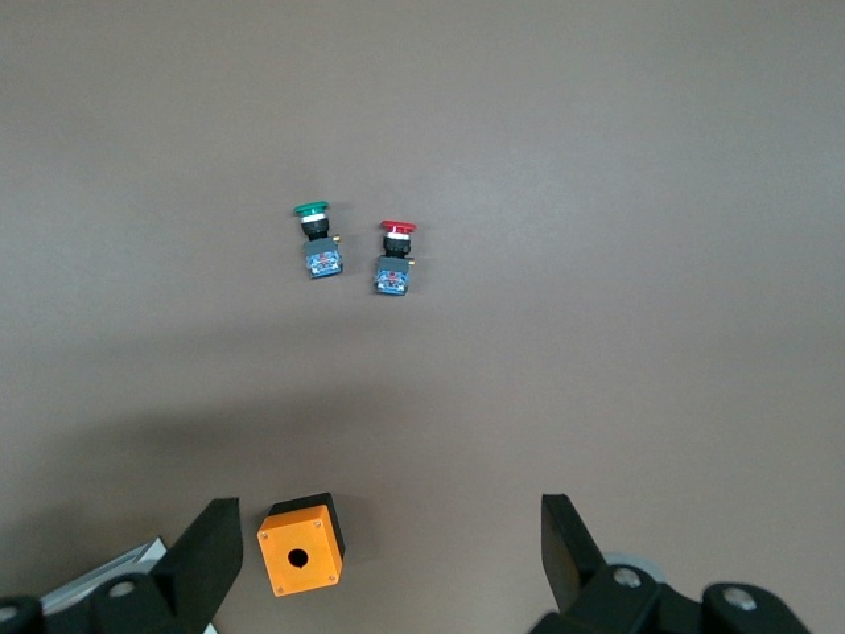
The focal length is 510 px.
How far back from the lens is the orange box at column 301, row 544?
0.546 meters
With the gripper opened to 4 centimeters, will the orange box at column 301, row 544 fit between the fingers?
No
